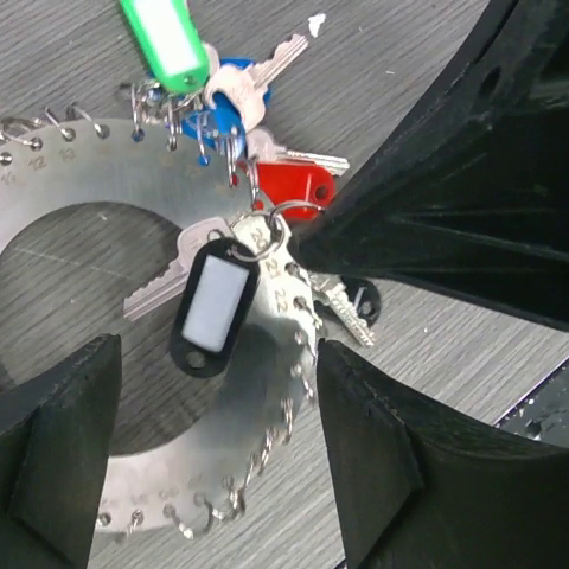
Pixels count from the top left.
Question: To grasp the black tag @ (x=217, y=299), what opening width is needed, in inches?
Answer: 0.8 inches wide.

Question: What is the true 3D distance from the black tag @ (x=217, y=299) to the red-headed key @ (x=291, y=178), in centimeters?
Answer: Estimated: 5.9 centimeters.

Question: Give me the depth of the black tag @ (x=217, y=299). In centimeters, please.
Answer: The camera is 16.4 centimeters from the black tag @ (x=217, y=299).

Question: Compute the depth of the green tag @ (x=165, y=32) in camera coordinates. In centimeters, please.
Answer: Maybe 18.0 centimeters.

